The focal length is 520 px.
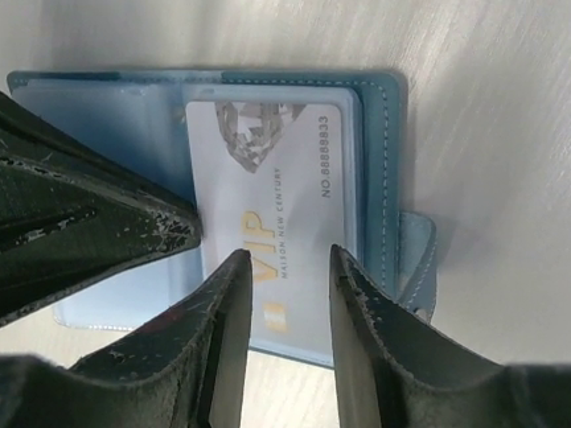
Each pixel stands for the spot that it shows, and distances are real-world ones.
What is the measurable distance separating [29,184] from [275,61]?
3.20 inches

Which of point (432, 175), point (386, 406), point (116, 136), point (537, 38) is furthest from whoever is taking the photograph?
point (116, 136)

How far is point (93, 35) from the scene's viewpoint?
0.621ft

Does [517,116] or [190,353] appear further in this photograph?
[517,116]

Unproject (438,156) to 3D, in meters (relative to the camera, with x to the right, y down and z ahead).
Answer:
(0.043, -0.016, 0.144)

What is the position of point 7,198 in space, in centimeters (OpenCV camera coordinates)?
(-8.1, -0.5, 15.3)

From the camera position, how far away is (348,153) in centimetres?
14.9

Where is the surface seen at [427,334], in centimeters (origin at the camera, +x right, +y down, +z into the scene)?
(2.4, 2.0, 8.7)

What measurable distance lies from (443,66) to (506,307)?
2.83 inches

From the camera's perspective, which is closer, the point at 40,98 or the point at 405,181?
the point at 405,181

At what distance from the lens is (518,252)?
0.143 meters

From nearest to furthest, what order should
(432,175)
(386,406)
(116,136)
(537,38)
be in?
1. (386,406)
2. (537,38)
3. (432,175)
4. (116,136)

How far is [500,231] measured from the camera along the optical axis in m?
0.144

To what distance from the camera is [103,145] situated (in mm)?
190

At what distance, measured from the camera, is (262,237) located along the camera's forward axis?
174mm

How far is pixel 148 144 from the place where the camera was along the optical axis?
0.182 metres

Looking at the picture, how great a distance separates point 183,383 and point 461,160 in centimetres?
10.7

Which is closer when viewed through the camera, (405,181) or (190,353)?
(190,353)

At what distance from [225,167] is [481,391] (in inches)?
5.48

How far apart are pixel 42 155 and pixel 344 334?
10.4 centimetres

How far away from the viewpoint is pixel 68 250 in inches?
6.53

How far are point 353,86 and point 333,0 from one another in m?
0.025

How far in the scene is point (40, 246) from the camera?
16.2 centimetres
